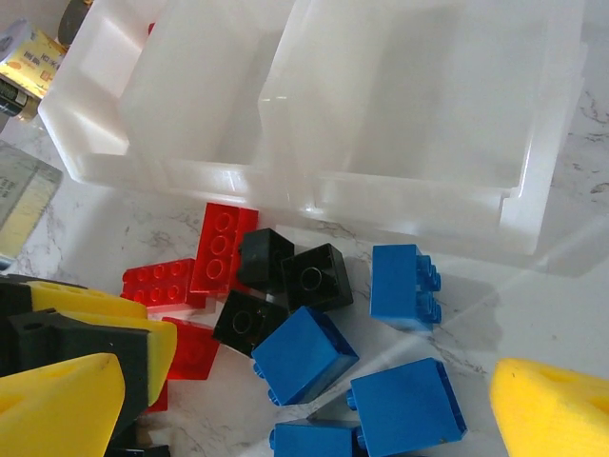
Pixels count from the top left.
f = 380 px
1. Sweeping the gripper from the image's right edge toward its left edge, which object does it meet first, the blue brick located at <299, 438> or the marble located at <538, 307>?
The marble.
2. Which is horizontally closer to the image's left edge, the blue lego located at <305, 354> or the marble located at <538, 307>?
The blue lego.
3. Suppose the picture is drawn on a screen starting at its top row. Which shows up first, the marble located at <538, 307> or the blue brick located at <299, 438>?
The marble.
